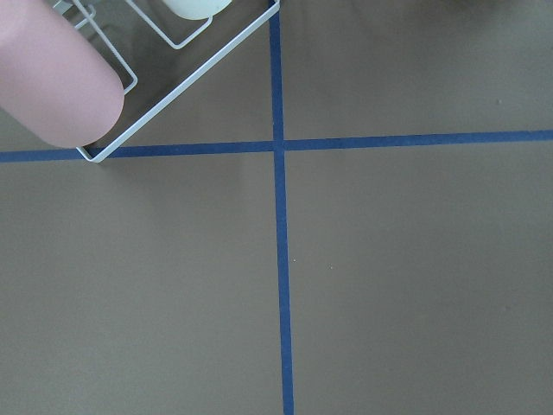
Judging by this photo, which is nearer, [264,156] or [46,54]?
[46,54]

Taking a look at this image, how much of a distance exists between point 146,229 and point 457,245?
290 millimetres

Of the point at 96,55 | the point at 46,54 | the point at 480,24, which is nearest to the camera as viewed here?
the point at 46,54

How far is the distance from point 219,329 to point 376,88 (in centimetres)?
26.8

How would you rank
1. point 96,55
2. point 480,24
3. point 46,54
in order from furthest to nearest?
1. point 480,24
2. point 96,55
3. point 46,54

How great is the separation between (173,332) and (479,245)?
0.297 meters

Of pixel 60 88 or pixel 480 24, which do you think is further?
pixel 480 24

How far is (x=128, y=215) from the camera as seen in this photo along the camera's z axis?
0.377 metres

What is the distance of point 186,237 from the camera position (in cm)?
37.6

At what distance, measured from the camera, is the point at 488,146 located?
0.373 m

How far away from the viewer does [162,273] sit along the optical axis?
37.7 cm

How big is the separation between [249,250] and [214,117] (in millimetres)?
128

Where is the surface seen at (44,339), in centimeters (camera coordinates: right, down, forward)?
(-21.9, 12.2, 37.8)

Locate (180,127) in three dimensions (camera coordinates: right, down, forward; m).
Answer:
(-0.090, -0.077, 0.376)

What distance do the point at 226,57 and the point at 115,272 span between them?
0.227 m

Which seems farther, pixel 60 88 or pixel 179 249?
pixel 179 249

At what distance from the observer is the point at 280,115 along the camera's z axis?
37.5cm

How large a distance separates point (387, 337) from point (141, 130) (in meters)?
0.301

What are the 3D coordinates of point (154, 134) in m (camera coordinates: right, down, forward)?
(-0.115, -0.070, 0.376)

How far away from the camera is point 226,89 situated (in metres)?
0.375

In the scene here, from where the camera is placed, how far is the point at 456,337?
1.228 feet

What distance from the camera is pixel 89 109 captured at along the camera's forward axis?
0.955ft

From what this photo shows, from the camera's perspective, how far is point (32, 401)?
0.378m
